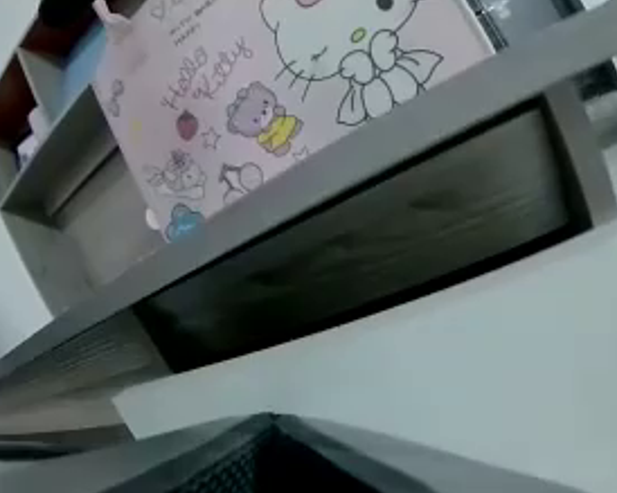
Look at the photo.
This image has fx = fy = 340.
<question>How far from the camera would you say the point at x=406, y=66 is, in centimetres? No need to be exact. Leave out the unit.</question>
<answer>22</answer>
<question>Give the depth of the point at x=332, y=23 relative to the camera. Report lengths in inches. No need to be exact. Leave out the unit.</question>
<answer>9</answer>
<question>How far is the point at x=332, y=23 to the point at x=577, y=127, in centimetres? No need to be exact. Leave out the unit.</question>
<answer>20</answer>
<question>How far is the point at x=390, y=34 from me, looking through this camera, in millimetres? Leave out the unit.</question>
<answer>218</answer>
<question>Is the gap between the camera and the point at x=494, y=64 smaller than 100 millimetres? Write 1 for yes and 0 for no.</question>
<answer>1</answer>
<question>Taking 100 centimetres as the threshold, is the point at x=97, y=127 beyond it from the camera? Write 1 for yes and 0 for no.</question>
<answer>0</answer>
